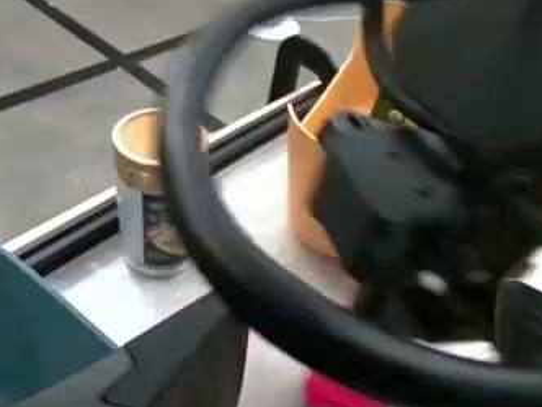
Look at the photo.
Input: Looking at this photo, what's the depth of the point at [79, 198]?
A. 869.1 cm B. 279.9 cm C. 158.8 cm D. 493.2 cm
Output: C. 158.8 cm
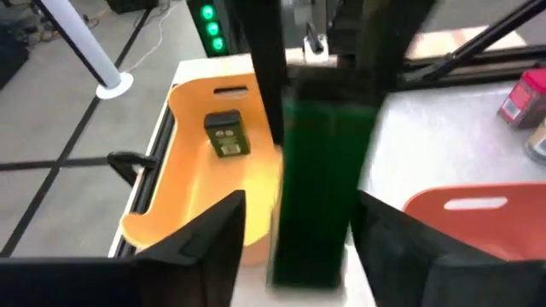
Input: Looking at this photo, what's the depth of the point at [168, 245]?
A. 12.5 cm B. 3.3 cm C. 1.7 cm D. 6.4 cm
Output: D. 6.4 cm
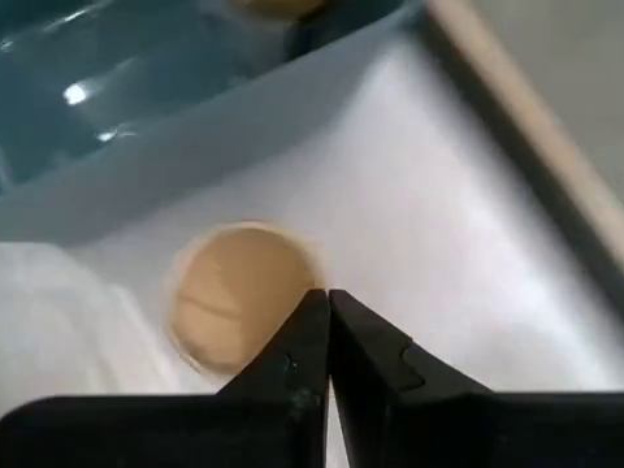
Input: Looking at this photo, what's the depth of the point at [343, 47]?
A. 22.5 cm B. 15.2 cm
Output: B. 15.2 cm
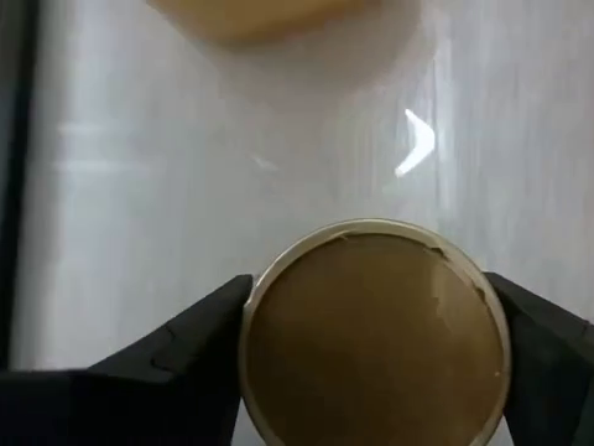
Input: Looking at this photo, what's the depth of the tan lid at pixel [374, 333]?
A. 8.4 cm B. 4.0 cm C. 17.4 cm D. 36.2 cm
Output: A. 8.4 cm
